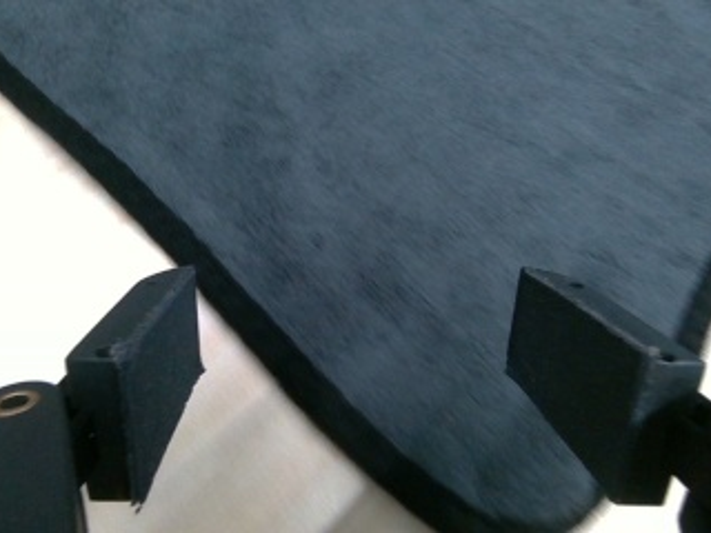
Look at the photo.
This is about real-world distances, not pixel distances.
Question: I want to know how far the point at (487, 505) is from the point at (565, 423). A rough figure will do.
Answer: ~0.05 m.

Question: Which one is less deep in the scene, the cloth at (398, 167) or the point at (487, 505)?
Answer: The point at (487, 505).

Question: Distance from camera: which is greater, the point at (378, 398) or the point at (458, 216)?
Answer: The point at (458, 216).

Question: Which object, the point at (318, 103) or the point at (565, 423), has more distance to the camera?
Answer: The point at (318, 103).

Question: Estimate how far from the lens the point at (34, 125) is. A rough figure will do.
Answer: ~0.16 m.

